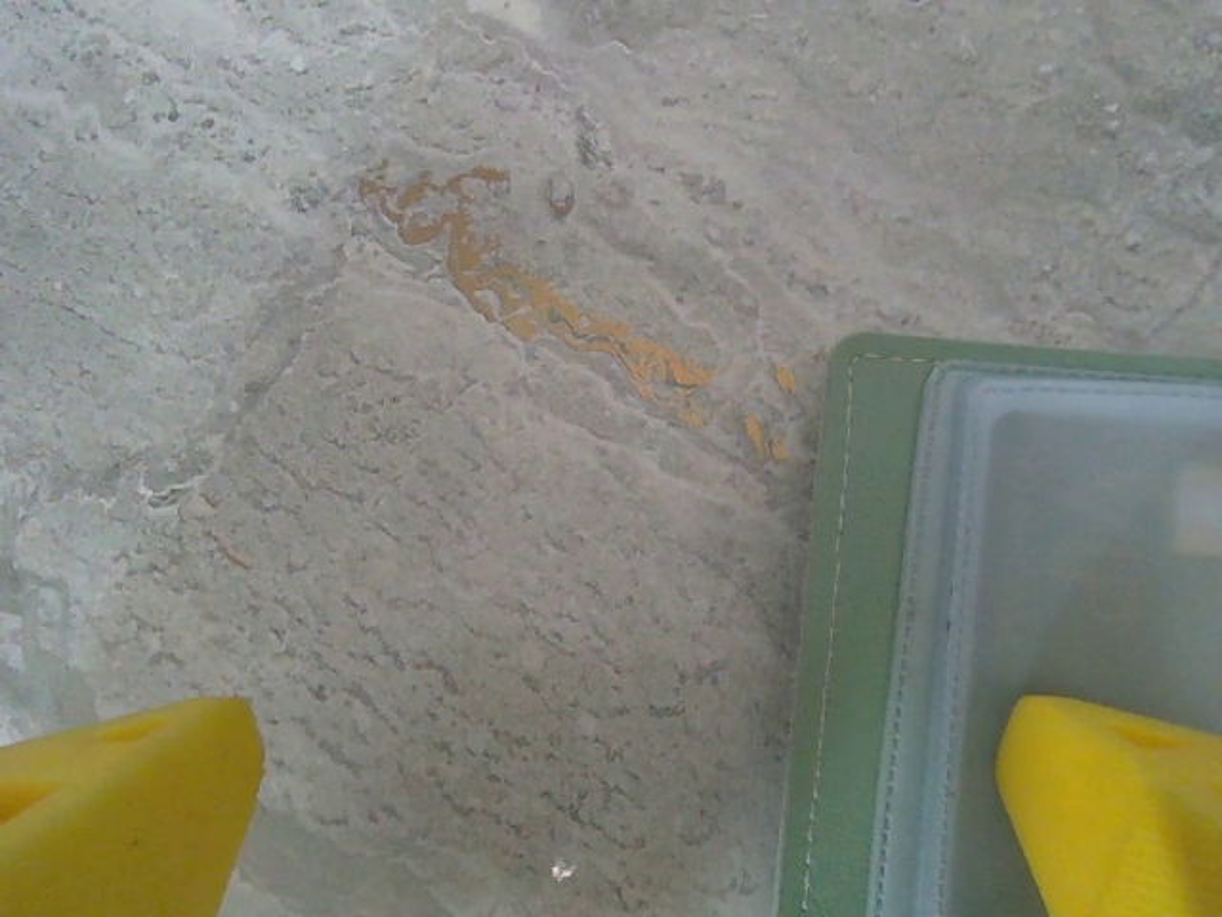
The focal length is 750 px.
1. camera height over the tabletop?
about 11.3 centimeters
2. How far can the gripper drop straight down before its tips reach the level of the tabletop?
about 1.9 centimeters
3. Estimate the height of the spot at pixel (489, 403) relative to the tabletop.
about 0.0 centimeters
